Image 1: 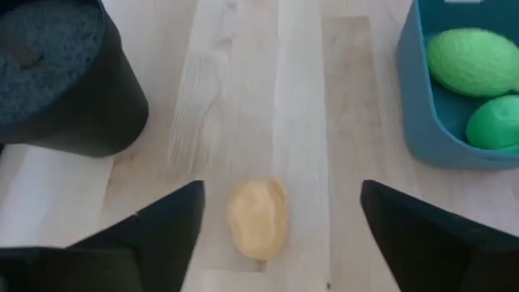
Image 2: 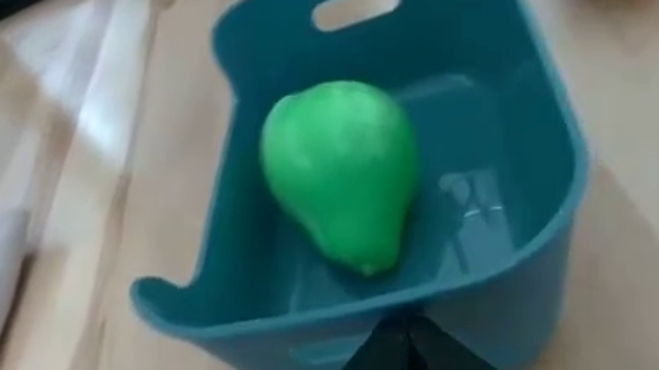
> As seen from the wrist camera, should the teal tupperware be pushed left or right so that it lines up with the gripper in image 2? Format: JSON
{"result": "right"}
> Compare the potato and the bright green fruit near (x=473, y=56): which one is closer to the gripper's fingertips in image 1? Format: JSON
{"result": "potato"}
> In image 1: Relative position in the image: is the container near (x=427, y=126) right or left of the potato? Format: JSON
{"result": "right"}
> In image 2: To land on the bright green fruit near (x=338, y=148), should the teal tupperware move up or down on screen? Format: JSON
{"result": "up"}
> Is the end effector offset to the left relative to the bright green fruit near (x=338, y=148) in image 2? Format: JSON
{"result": false}
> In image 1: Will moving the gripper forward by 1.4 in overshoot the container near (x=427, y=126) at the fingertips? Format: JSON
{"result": false}
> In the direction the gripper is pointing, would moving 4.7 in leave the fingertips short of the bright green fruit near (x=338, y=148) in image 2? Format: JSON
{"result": false}
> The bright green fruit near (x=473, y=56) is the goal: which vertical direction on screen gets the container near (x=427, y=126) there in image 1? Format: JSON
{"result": "up"}
